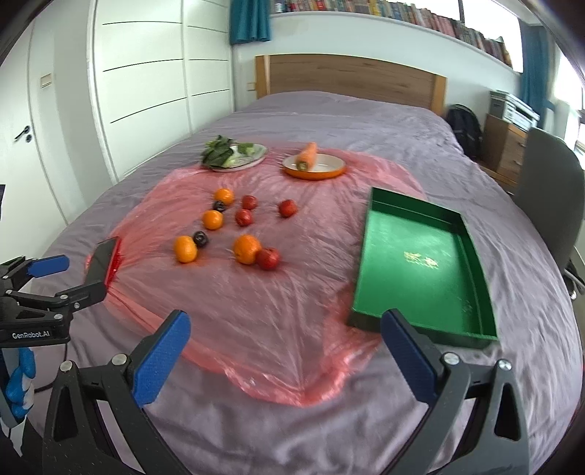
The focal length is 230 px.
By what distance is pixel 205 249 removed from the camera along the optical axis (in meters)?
0.357

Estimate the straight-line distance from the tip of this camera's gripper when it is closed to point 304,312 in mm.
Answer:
139

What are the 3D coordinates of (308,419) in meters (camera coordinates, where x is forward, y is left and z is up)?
(0.167, -0.022, -0.166)

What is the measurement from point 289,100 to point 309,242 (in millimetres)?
1353

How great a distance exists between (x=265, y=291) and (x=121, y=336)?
0.714 feet

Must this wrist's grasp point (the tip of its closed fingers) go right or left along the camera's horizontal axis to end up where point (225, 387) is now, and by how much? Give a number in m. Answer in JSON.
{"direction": "left", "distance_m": 0.062}

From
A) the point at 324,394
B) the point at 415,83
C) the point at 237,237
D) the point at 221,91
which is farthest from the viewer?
the point at 221,91

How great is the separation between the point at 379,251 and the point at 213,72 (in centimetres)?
184.2

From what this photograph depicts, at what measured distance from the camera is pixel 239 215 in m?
0.393

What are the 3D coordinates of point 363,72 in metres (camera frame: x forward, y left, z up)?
(1.247, -0.581, 1.292)

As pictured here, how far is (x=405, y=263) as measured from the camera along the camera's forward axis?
0.316 m

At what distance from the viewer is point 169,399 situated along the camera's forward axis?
174mm

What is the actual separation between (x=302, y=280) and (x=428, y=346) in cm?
22.9

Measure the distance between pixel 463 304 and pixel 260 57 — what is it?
2.028 meters

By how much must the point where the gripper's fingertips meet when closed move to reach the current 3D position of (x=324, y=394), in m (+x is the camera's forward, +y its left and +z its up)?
(0.051, -0.036, -0.107)

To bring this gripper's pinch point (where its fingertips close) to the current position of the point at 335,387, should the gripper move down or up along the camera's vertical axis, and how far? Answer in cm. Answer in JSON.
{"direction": "down", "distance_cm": 10.2}

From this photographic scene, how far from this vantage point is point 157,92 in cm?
92.6

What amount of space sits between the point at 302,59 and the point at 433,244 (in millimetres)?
1753

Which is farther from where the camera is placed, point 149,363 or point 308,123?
point 308,123

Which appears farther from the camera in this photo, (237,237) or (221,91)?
(221,91)

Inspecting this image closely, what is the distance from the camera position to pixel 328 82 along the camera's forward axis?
1.381 metres

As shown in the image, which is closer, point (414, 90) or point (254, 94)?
point (414, 90)

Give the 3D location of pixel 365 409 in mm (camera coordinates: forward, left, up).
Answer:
(168, -79, -162)

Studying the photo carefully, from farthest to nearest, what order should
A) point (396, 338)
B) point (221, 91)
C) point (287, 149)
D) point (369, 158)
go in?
point (221, 91) → point (287, 149) → point (369, 158) → point (396, 338)

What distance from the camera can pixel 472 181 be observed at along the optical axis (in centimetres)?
57.5

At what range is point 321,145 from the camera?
712 millimetres

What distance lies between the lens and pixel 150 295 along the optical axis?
0.280 metres
